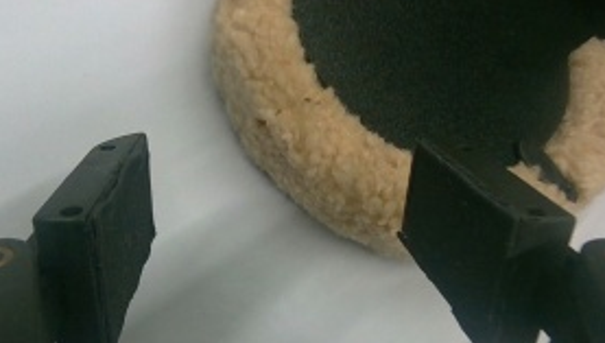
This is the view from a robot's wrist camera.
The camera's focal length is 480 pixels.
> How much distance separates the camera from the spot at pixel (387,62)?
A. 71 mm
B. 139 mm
B.
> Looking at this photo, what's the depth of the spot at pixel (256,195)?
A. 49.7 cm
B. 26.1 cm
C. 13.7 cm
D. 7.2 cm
C.
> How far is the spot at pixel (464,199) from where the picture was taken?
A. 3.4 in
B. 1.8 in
A.
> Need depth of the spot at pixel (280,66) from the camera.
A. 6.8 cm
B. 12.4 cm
B.
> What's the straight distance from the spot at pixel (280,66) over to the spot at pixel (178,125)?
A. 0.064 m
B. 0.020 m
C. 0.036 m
C.
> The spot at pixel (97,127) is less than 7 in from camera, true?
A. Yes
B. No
A.
